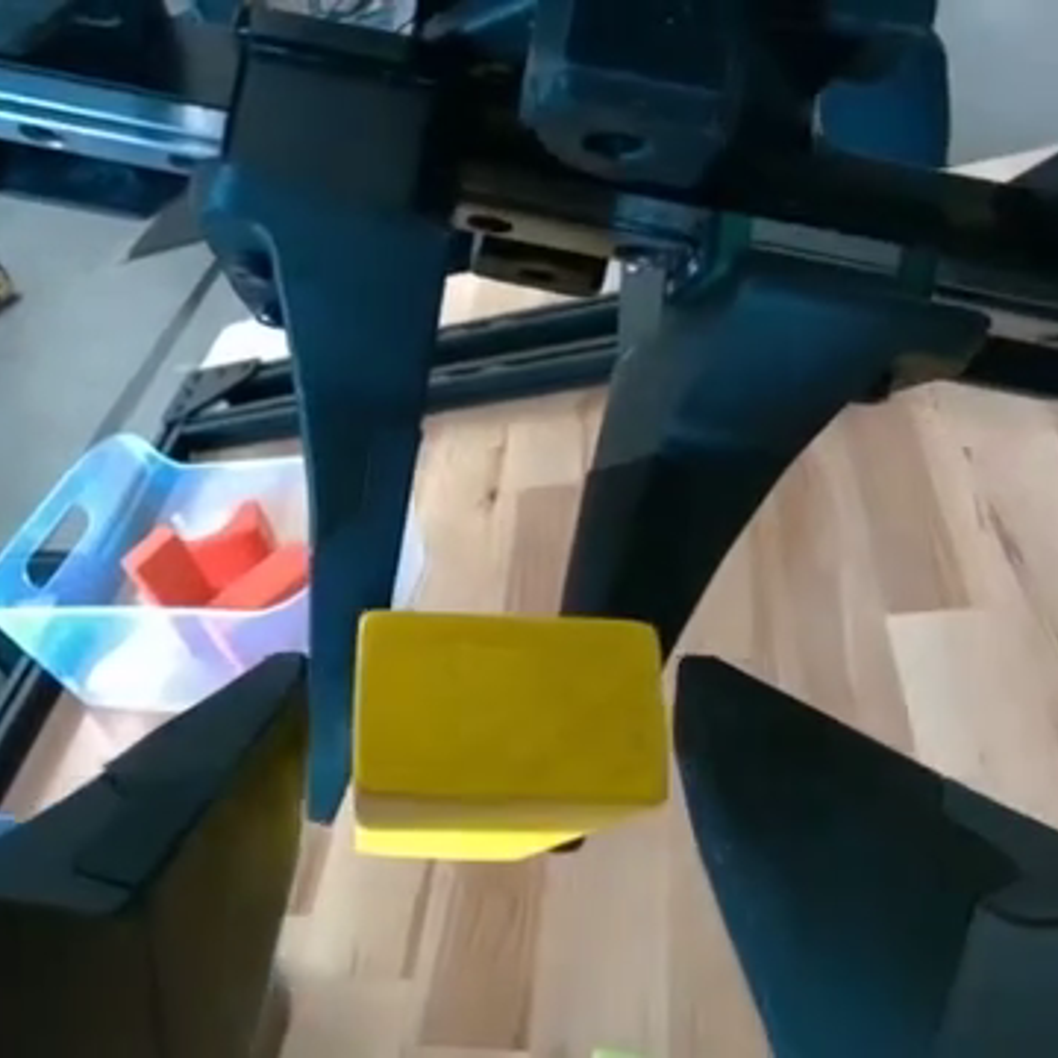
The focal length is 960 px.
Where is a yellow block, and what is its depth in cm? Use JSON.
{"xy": [509, 703], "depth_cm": 9.8}
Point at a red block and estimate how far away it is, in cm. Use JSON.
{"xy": [163, 568], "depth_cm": 47.6}
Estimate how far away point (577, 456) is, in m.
0.52
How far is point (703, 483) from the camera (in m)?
0.12
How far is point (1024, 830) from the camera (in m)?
0.07
